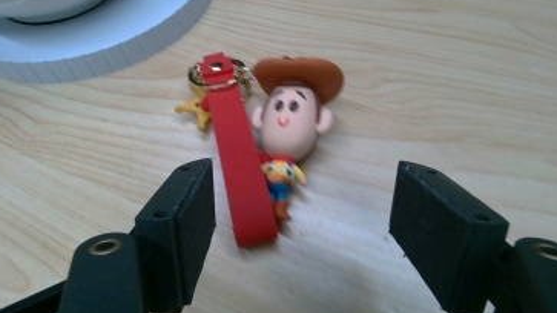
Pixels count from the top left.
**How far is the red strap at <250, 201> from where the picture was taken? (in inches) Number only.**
5.0

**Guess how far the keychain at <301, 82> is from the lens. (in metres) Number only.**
0.144

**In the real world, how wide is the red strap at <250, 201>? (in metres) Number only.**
0.015

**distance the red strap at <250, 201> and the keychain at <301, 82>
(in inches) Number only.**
2.2

